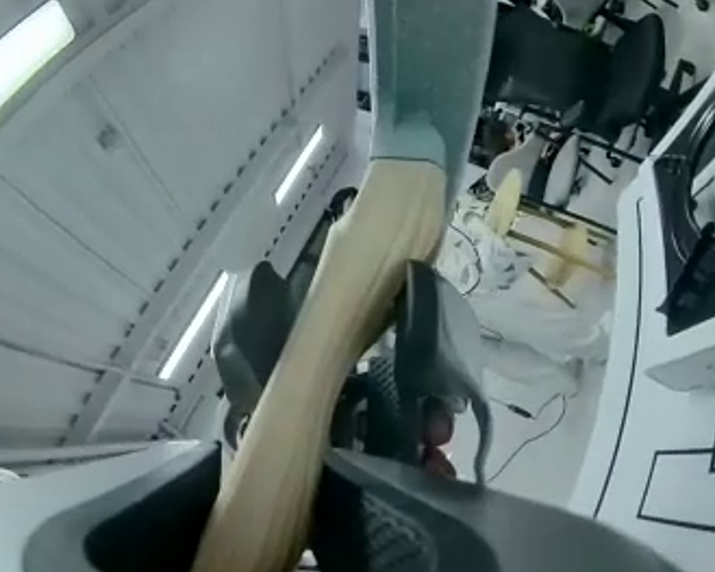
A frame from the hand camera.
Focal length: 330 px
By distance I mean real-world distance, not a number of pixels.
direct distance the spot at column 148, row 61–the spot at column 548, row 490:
3.148 m.
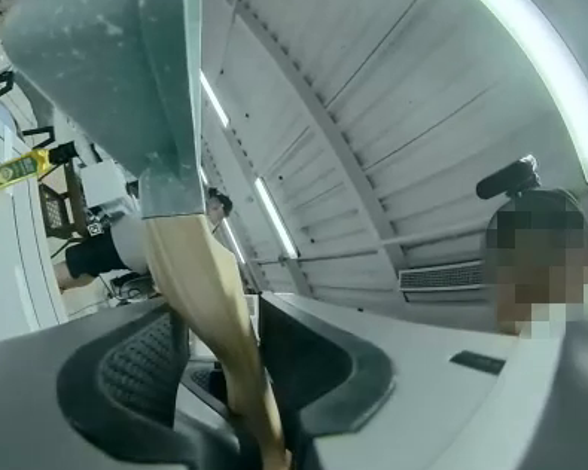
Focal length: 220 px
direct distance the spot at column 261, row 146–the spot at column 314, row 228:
1.499 m.
